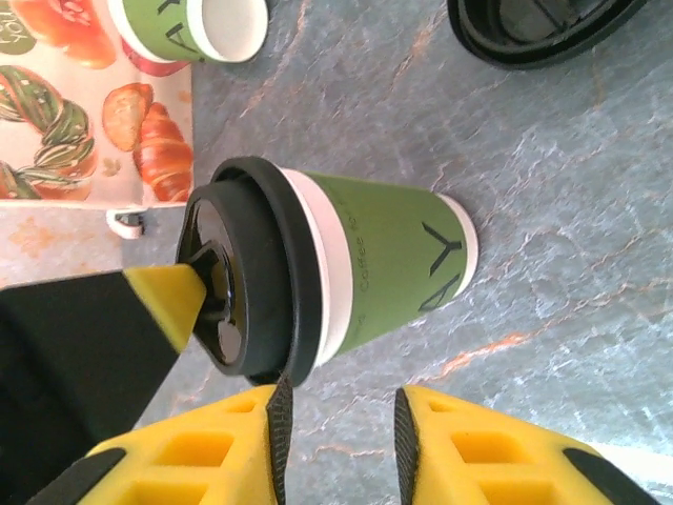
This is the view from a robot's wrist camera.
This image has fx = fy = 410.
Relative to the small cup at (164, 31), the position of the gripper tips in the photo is lower.
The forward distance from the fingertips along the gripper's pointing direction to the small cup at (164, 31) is 28.3 centimeters.
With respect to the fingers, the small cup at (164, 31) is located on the left.
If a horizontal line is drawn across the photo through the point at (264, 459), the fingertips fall above it.
